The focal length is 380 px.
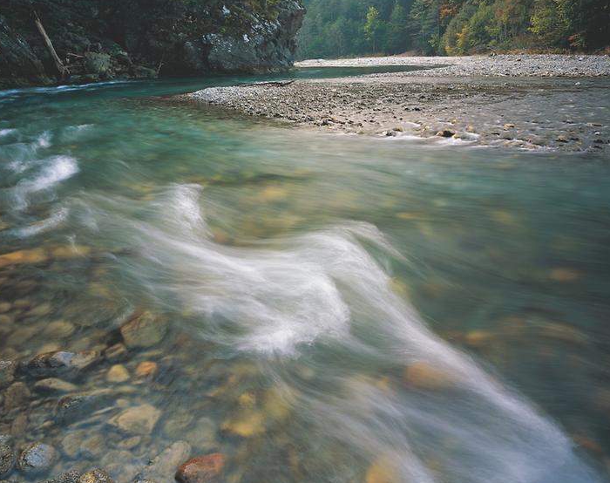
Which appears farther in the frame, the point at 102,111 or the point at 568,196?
the point at 102,111

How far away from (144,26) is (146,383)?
29674 millimetres

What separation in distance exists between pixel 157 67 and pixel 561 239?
91.7 ft

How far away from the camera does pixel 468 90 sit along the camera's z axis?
41.2ft

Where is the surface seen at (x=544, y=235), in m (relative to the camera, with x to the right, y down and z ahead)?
(1.89, -0.04, 2.94)

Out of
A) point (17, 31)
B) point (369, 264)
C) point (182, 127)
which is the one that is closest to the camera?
point (369, 264)

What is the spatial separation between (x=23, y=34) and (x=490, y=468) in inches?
971

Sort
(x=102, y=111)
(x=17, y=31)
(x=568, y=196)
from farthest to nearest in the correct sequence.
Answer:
(x=17, y=31), (x=102, y=111), (x=568, y=196)

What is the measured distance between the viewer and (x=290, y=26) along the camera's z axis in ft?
117

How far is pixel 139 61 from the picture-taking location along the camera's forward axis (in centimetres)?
2555

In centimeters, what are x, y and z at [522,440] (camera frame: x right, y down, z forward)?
(81, 74, 139)

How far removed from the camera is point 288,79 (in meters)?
22.8

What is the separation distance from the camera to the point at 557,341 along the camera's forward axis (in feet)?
6.07

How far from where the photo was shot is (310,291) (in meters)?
2.39

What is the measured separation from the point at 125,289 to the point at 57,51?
23455 mm

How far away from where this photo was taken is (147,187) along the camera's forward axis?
4619 millimetres

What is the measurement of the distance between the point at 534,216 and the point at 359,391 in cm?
256

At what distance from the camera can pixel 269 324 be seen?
2098mm

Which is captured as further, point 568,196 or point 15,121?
point 15,121

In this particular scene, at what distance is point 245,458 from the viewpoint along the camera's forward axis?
1.32 meters

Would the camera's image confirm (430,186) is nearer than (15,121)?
Yes

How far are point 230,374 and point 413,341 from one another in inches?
36.3

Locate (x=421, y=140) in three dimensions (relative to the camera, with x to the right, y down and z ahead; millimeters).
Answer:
(1915, -1653, 6213)
